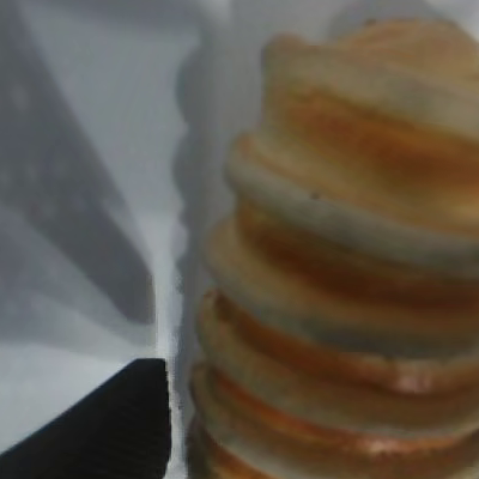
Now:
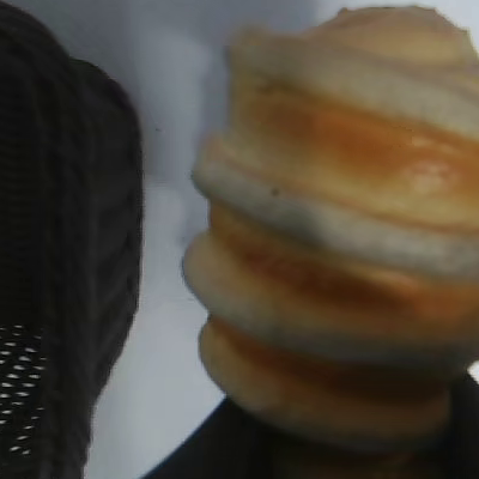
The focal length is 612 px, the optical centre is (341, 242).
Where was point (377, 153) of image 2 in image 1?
moved
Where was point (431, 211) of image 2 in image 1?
moved
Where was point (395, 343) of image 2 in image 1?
moved
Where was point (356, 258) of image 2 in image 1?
moved
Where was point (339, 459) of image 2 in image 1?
moved
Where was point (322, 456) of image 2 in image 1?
moved
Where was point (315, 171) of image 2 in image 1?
moved
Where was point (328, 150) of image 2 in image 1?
moved
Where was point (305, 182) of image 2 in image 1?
moved
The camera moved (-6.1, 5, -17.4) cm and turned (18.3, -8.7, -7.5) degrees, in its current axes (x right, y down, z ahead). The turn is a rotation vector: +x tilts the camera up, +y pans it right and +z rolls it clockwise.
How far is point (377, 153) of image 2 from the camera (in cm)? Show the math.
Same point in image 1: it moved, so can't triangulate
Estimated depth ≈ 7.9 cm
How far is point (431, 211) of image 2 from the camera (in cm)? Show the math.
Same point in image 1: it moved, so can't triangulate
Estimated depth ≈ 8.2 cm
